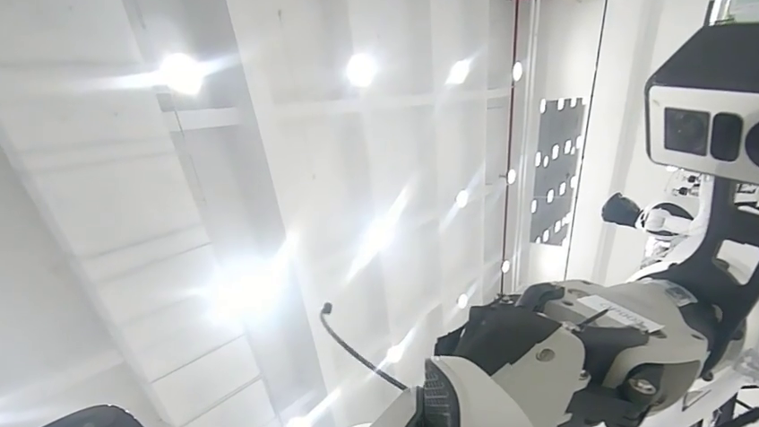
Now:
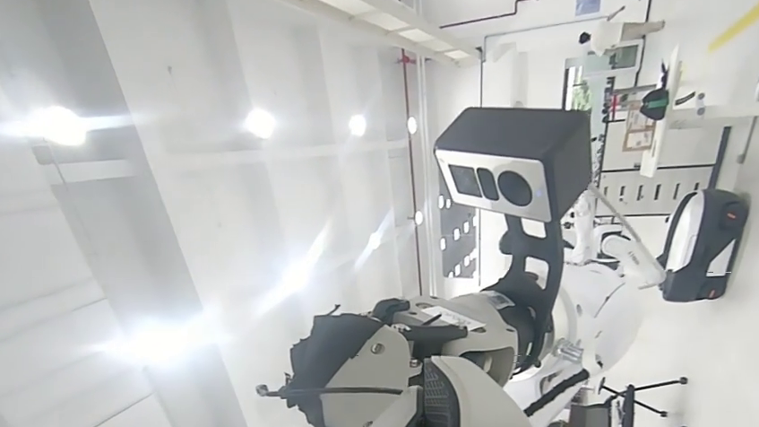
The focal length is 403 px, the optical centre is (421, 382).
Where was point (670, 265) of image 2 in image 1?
out of view
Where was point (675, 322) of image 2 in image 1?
out of view
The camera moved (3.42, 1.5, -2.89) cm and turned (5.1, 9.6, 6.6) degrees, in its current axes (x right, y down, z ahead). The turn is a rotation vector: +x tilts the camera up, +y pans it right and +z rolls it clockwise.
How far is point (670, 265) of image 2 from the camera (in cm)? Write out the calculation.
In image 1: out of view, so can't triangulate
Depth by eye ≈ 258.5 cm
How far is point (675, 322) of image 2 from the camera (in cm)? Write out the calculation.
In image 1: out of view, so can't triangulate
Depth by eye ≈ 330.9 cm
